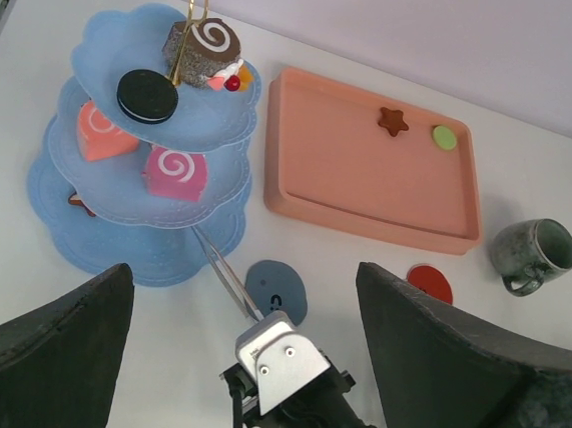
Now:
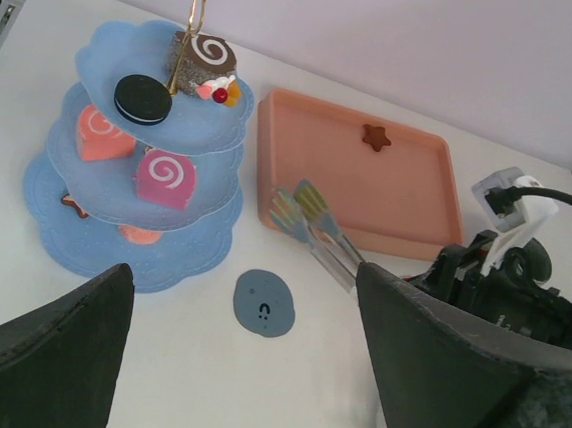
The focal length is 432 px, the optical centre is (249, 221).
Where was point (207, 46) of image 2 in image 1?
[208, 31]
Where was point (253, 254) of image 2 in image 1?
[265, 244]
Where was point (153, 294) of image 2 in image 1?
[163, 287]
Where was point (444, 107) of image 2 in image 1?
[464, 85]
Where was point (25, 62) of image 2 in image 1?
[26, 48]
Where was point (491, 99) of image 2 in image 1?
[514, 76]
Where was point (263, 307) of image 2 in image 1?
[275, 299]
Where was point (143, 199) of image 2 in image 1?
[150, 194]
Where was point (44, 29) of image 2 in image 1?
[45, 12]
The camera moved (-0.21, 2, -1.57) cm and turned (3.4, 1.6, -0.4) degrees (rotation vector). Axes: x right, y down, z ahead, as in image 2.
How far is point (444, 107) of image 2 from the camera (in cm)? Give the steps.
In image 1: (464, 85)
Lens distortion: small
Without the rotation = (464, 85) rotated by (-3.4, -1.6, 0.4) degrees = (447, 116)
Disparity in y = 116 - 107 = 9 px, too small to triangulate
Depth by eye ~ 81.6 cm
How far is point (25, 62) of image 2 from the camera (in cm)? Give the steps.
In image 1: (26, 48)
Lens distortion: small
Without the rotation = (26, 48) rotated by (-3.4, -1.6, 0.4) degrees = (17, 73)
Disparity in y = 73 - 62 = 11 px
Pixels from centre = 73 - 221 = -148 px
Depth = (focal length * move down - pixels from centre * move ahead) / disparity = (432 * 2 - (-148) * (-1.57)) / 11 = (864 - 232.36) / 11 = 631.64 / 11 = 57.4 cm
